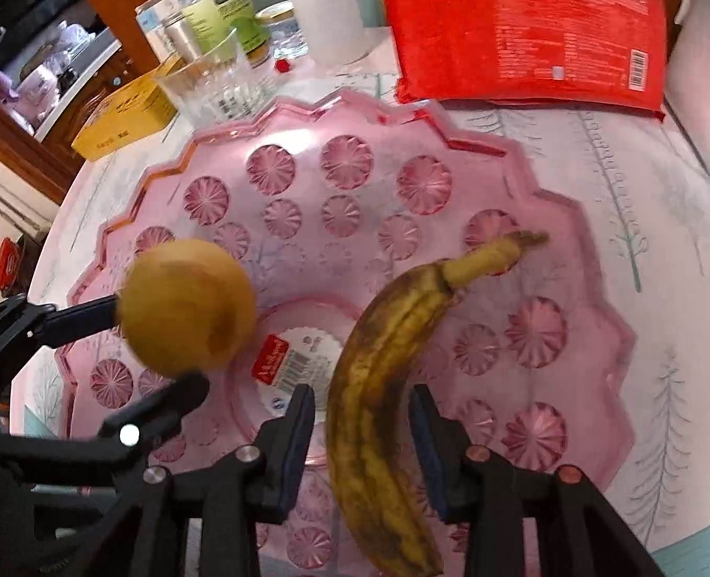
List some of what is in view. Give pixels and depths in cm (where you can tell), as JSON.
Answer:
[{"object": "red packet", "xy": [527, 24]}, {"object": "tree-patterned tablecloth", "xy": [694, 274]}, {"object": "banana", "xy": [381, 394], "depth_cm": 12.3}]

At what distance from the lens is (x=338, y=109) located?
14.8 centimetres

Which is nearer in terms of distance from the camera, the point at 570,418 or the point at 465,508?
the point at 465,508

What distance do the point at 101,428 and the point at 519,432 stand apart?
15.6 centimetres

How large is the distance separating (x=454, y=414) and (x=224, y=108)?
0.967 ft

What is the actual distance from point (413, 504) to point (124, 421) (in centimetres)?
11.1

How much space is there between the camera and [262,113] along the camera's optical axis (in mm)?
154

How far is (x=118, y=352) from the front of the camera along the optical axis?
148mm

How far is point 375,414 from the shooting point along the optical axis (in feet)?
0.394

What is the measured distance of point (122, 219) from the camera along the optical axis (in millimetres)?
152

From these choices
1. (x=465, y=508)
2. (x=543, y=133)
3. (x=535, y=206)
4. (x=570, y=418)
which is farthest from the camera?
(x=543, y=133)

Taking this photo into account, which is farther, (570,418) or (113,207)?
(113,207)

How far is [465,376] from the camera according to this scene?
133 mm

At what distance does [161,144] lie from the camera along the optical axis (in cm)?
28.0

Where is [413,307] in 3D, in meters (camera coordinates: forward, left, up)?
(0.129, -0.024, -0.008)

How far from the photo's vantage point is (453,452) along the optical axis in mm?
75

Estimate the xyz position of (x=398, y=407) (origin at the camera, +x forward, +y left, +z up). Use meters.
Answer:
(0.128, -0.018, -0.051)

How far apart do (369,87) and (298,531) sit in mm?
333
